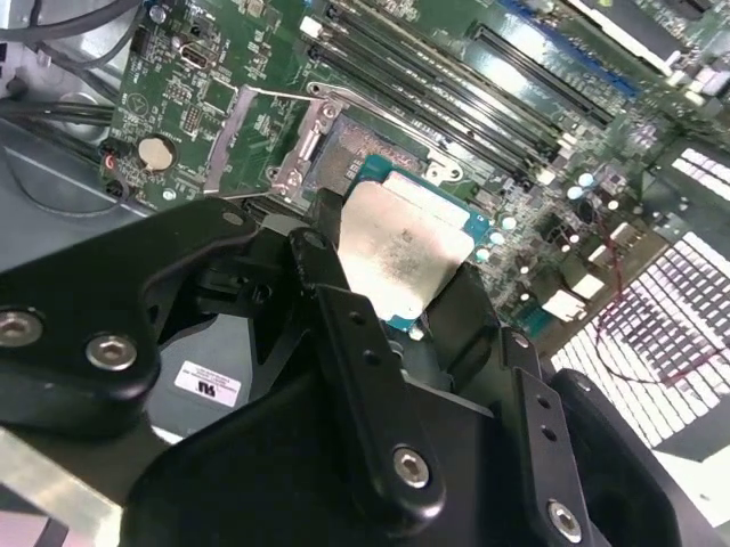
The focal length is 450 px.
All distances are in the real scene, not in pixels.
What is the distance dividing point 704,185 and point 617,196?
0.171ft

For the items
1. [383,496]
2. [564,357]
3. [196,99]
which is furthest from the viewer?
[564,357]

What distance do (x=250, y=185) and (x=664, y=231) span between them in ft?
0.808

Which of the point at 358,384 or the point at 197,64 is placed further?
the point at 197,64

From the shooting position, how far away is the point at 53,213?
0.249 metres

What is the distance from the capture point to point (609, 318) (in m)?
0.267

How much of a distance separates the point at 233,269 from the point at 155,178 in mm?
216

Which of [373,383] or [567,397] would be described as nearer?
[373,383]

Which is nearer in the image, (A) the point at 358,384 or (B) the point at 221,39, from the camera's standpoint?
(A) the point at 358,384

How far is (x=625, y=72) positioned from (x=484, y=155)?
8.2 centimetres

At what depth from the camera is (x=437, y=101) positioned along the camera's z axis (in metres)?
0.249

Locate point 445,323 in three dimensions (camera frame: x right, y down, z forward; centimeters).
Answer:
(2.6, 1.6, 14.3)

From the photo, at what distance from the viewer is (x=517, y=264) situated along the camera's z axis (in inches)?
11.84

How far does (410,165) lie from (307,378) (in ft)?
0.686

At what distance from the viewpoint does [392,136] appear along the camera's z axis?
0.260 m

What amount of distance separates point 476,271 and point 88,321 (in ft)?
0.375

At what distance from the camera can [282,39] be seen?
0.237 meters

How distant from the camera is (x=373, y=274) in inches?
5.88

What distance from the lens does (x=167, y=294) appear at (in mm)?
86

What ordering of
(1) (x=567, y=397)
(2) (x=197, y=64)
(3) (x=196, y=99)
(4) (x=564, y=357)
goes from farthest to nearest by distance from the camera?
1. (4) (x=564, y=357)
2. (3) (x=196, y=99)
3. (2) (x=197, y=64)
4. (1) (x=567, y=397)

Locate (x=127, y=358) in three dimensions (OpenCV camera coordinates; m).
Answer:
(-0.032, 0.012, 0.060)

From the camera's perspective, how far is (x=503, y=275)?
12.19 inches

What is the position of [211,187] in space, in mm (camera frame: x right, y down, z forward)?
(-75, -41, 222)
